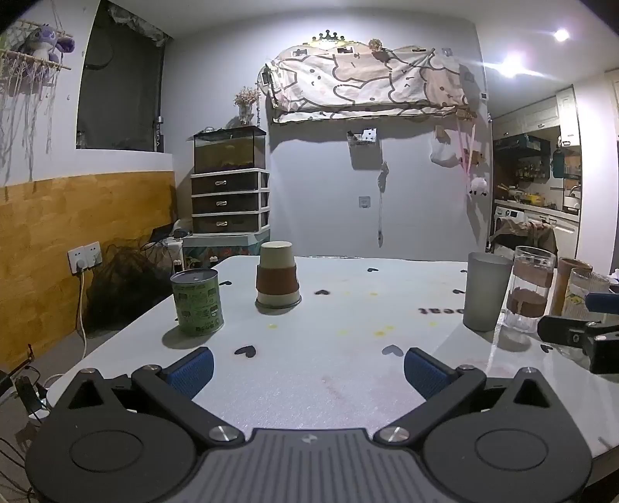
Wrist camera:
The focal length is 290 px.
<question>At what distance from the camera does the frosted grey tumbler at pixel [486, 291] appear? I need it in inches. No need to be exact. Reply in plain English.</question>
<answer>The frosted grey tumbler at pixel [486, 291] appears at a camera distance of 14 inches.</answer>
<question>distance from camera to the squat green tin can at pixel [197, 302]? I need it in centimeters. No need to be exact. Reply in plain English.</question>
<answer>In camera coordinates, the squat green tin can at pixel [197, 302] has a depth of 38 centimeters.</answer>
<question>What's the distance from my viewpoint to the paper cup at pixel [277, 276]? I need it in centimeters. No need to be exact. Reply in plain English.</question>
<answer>In camera coordinates, the paper cup at pixel [277, 276] has a depth of 48 centimeters.</answer>
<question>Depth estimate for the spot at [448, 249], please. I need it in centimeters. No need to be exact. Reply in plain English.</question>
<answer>The spot at [448, 249] appears at a camera distance of 130 centimeters.</answer>
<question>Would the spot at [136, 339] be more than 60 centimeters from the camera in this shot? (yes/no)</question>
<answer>no</answer>
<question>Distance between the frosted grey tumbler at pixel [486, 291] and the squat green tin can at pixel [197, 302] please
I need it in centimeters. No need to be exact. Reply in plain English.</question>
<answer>The segment joining the frosted grey tumbler at pixel [486, 291] and the squat green tin can at pixel [197, 302] has a length of 42 centimeters.</answer>
